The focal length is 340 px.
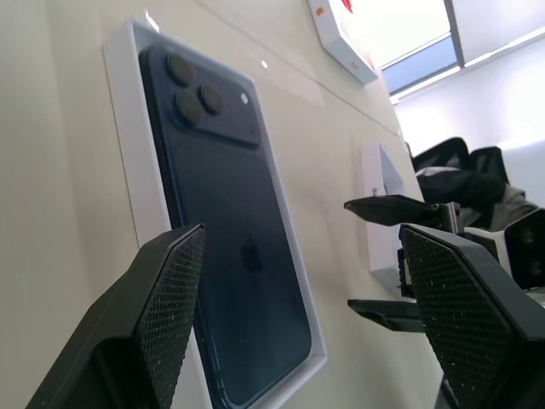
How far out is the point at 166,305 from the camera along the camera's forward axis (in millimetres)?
71

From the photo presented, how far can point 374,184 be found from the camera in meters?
0.398

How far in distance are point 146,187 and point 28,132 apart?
0.044 metres

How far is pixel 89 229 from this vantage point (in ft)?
0.405

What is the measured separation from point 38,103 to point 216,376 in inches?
4.75

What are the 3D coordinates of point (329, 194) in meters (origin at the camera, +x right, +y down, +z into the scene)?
(0.053, -0.011, 0.313)

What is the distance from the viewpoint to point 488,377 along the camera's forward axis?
6.4 cm

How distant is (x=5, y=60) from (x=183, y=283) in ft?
0.342

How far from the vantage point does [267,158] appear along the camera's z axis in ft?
0.683

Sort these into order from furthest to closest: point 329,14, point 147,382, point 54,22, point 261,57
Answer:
point 329,14 → point 261,57 → point 54,22 → point 147,382

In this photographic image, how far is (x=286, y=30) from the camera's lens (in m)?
0.348

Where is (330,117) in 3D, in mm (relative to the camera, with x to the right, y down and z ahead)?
(66, -101, 381)

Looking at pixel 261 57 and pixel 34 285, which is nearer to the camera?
pixel 34 285

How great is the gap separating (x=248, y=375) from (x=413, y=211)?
0.157 metres

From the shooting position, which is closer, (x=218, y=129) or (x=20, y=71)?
(x=20, y=71)

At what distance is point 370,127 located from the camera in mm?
523

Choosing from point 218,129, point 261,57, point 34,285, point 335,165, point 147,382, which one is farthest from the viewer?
point 335,165

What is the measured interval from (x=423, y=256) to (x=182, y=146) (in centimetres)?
10.8

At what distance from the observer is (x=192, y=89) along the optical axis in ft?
0.541

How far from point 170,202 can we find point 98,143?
38mm

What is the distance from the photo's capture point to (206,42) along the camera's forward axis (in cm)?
22.3

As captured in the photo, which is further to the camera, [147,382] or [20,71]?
[20,71]

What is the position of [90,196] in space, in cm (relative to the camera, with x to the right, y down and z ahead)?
(-6.9, -0.4, 12.7)
